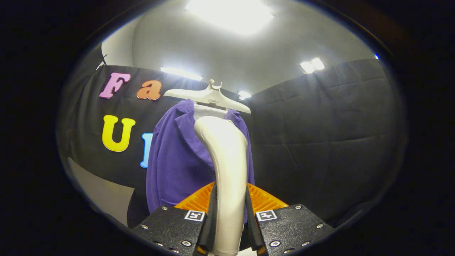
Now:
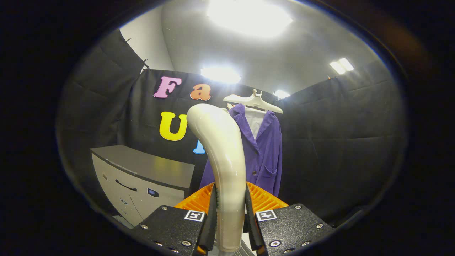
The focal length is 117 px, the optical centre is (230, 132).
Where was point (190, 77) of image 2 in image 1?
[141, 72]
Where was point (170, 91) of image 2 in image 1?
[116, 89]
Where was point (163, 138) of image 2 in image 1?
[107, 148]
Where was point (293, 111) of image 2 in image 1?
[260, 111]
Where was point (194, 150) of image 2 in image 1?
[141, 164]
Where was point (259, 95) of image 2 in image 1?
[217, 88]
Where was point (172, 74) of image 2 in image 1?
[123, 70]
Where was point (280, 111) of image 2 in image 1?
[247, 111]
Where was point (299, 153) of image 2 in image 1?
[271, 161]
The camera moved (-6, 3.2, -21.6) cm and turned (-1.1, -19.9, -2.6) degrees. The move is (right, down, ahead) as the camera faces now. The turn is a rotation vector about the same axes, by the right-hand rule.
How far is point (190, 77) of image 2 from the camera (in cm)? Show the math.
In image 1: (141, 72)
Lens distortion: too large to triangulate
Depth ~ 108.7 cm
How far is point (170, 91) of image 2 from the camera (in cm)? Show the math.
In image 1: (116, 89)
Lens distortion: too large to triangulate
Depth ~ 99.6 cm
